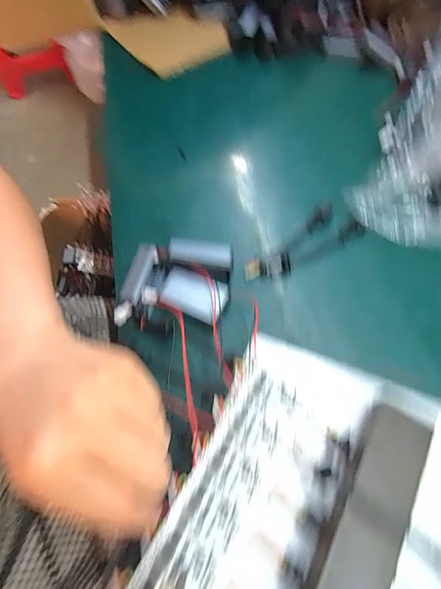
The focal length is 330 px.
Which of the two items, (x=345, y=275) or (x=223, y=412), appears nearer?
(x=223, y=412)

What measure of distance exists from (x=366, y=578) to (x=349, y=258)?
8.31 inches

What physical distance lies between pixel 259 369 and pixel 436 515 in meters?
0.113

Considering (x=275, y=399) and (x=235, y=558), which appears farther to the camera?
(x=275, y=399)

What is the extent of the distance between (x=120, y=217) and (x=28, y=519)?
0.556 meters

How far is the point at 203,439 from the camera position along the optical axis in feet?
0.633

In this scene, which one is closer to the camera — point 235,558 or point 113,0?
point 235,558

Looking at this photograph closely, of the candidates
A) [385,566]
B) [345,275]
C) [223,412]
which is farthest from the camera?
[345,275]

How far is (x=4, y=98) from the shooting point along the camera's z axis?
1.564 m

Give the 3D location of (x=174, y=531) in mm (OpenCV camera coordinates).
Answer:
(-24, 123, 173)

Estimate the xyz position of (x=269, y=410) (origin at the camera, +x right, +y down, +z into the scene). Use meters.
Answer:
(0.029, 0.069, 0.197)

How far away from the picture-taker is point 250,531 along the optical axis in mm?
170

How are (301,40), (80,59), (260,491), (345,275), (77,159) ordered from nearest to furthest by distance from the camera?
(260,491), (345,275), (301,40), (80,59), (77,159)

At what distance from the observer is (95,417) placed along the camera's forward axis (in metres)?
0.132

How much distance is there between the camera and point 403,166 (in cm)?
28.1

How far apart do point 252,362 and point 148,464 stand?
0.090 m

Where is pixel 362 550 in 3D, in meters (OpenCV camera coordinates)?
(0.065, 0.117, 0.152)

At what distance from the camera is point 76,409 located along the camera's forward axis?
0.131m

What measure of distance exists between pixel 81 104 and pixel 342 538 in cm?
171.9

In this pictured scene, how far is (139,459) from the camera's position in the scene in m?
0.143

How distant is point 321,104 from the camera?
45.6 cm

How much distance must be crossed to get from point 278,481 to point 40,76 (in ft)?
6.141

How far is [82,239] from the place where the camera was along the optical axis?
0.978m
